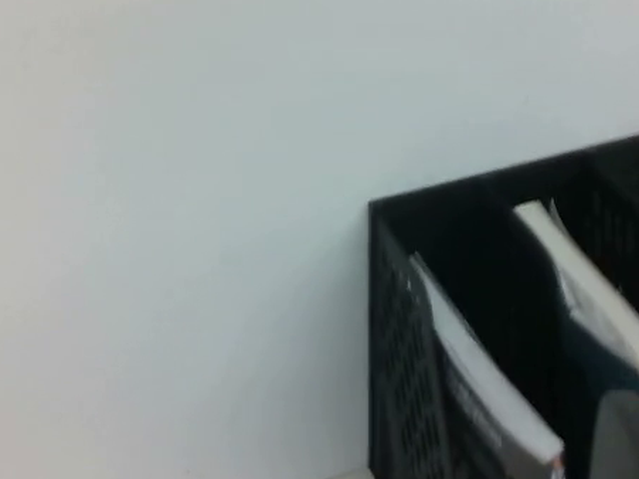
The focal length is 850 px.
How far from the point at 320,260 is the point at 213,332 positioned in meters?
0.09

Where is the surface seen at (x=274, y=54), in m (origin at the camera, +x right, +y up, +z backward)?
(-0.027, 0.109, -0.503)

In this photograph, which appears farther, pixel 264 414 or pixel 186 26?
pixel 264 414

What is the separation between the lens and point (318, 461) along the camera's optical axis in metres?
0.72

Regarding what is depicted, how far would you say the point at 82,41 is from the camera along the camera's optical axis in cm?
45.8

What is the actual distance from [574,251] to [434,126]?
12.4cm

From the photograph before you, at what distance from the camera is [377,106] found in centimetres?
54.9

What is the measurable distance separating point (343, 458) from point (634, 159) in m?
0.34

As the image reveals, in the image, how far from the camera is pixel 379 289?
0.60 metres

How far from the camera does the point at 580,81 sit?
0.59m

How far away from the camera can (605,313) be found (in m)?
0.49

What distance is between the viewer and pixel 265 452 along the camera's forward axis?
0.69 meters

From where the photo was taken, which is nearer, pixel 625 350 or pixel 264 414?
pixel 625 350

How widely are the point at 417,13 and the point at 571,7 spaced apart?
0.11 metres

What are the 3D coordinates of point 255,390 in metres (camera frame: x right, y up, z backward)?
(-0.048, -0.114, -0.645)

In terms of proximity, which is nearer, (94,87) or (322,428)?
(94,87)

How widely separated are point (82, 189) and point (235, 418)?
0.23 m

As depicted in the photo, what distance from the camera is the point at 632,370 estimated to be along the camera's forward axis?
1.509 feet

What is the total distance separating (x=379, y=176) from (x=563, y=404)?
19.0 cm

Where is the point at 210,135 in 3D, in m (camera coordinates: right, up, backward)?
(-0.066, 0.063, -0.515)

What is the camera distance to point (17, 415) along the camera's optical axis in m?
0.57
